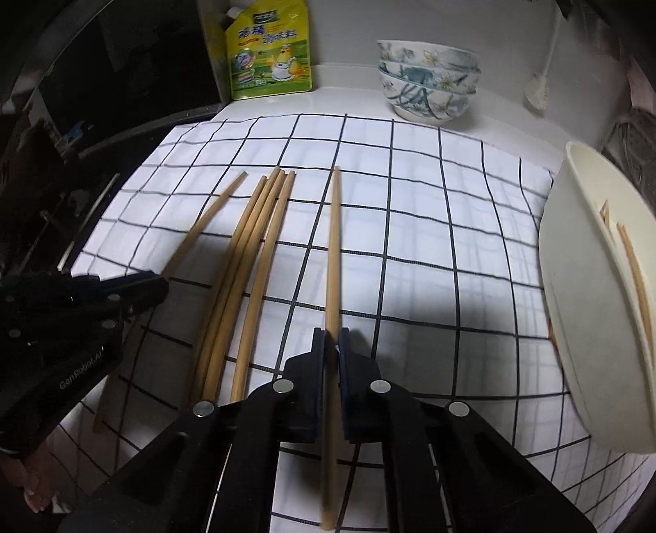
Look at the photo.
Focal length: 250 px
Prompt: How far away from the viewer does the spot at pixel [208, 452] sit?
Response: 0.050 m

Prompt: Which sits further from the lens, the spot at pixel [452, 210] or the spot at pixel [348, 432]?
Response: the spot at pixel [452, 210]

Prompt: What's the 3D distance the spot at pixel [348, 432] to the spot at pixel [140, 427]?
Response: 0.135 m

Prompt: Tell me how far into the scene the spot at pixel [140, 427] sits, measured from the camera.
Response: 0.102 m

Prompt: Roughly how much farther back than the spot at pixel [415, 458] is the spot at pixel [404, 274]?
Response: 0.101 m

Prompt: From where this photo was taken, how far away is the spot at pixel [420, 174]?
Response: 0.191 m

